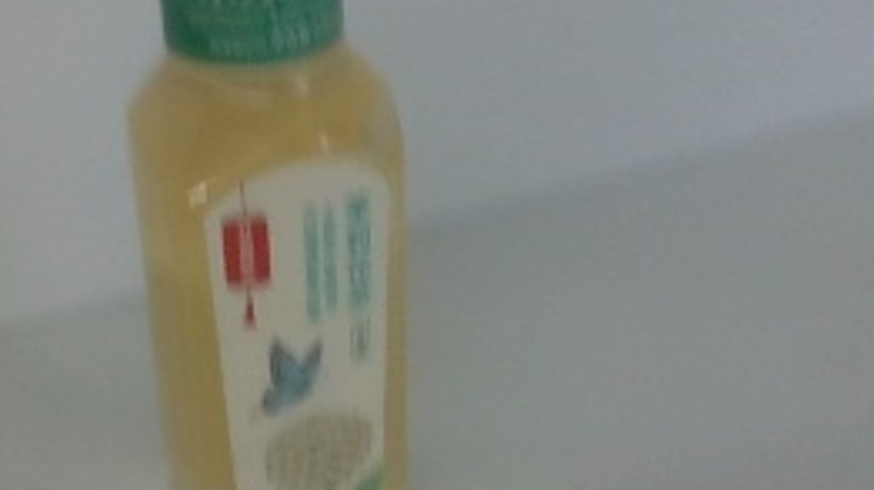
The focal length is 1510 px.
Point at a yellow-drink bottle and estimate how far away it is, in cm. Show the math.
Location: (278, 208)
Edges: (134, 188), (402, 156)
Size in the image = sqrt((402 - 134)**2 + (188 - 156)**2) = 270 px
True size ~ 6.1 cm
Distance from the camera = focal length * true size / size in the image = 1510 * 6.1 / 270 = 34.1 cm
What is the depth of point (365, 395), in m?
0.37
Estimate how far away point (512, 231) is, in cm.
56.8
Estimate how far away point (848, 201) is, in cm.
57.0
